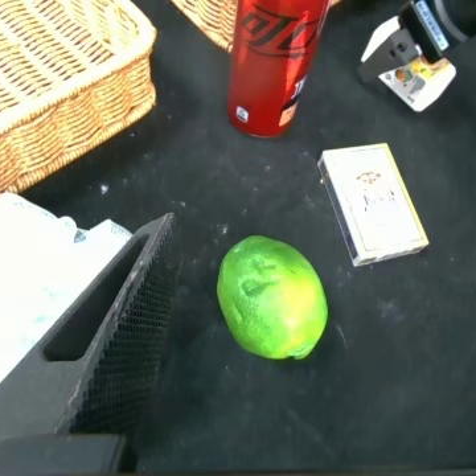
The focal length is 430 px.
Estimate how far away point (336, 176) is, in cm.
34.6
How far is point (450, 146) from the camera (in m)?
0.415
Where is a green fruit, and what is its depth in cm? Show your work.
Position in the image: (273, 299)
Edges: (272, 239), (272, 357)
Apparent size = 357 - 239 = 118 px
Real size ≈ 7.2 cm
Distance = focal length * real size / apparent size = 430 * 7.2 / 118 = 26.2 cm
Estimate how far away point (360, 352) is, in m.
0.308
